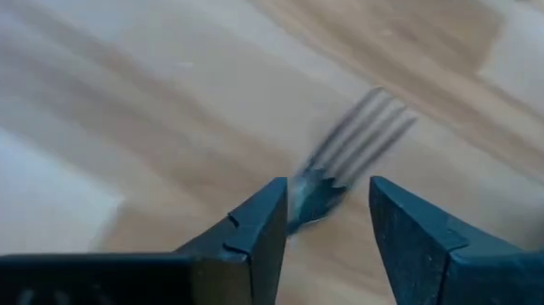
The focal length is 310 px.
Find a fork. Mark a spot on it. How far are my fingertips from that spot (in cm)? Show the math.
Where the fingertips would meet: pixel (332, 189), depth: about 10.9 cm
Fork: pixel (368, 131), depth: about 14.5 cm
Ahead = object depth - fingertip depth = 14.5 - 10.9 = 3.6 cm
Right of the fingertips: about 2.0 cm
Down from the fingertips: about -2.1 cm
Straight-line distance = sqrt(ahead^2 + right^2 + down^2) = sqrt(3.6^2 + 2.0^2 + (-2.1)^2) = 4.6 cm
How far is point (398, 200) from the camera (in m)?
0.083
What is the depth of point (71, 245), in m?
0.130
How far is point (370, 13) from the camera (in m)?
0.147
